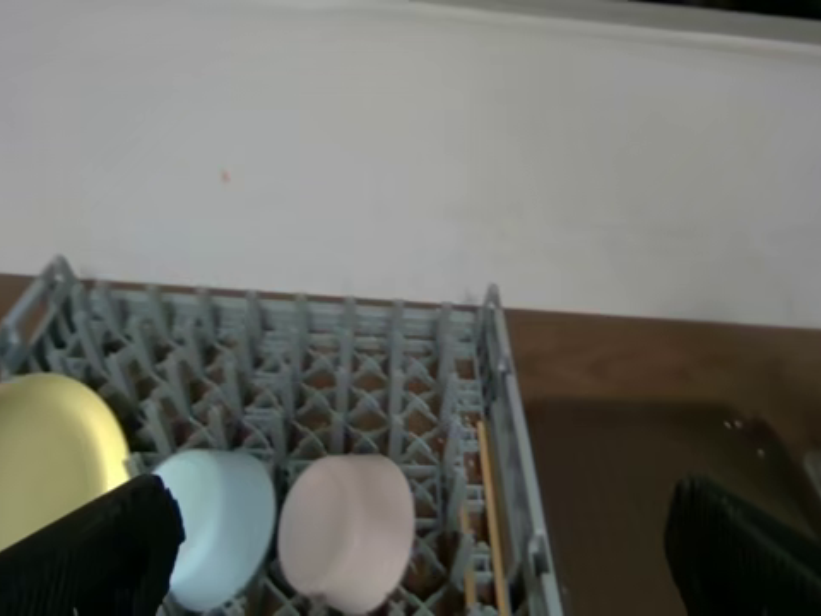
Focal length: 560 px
Ignoring left-right and up-down, how far ahead of the fingers along the gripper's axis is the yellow plate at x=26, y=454? Use a full sentence. -> Looking down the gripper's axis, the fingertips are behind the yellow plate by 9.2 in.
Relative to my fingertips, how far to the side is the yellow plate? Use a full sentence. -> The left-right offset of the yellow plate with respect to the end effector is 10.8 in left.
